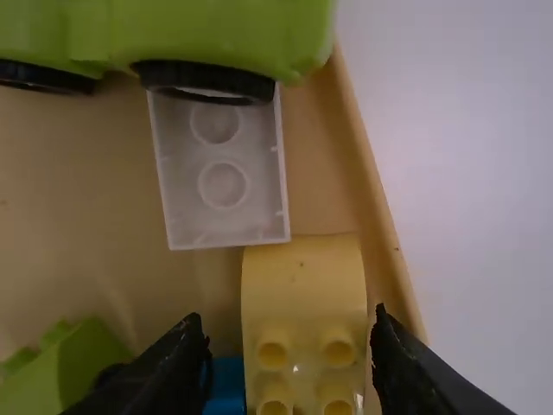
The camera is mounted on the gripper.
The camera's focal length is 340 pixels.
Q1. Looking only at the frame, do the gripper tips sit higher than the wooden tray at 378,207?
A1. no

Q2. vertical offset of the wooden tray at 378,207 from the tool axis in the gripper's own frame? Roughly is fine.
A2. up by 0.03m

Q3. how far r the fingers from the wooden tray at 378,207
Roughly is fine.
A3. 0.04m

